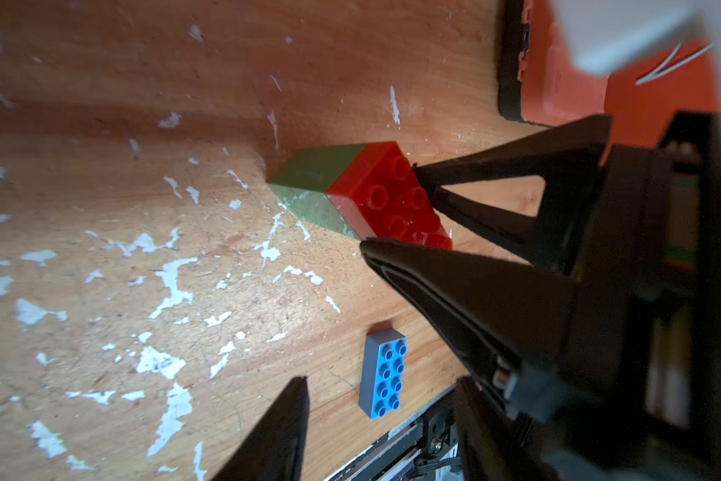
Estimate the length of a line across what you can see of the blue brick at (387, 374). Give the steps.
Real span ≈ 3.6 cm
Endpoints: (363, 371), (402, 376)
Span in the image = √((402 − 363)² + (376 − 371)²) = 39 px
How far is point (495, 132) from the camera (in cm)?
33.2
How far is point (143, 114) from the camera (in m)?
0.138
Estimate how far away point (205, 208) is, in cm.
16.0
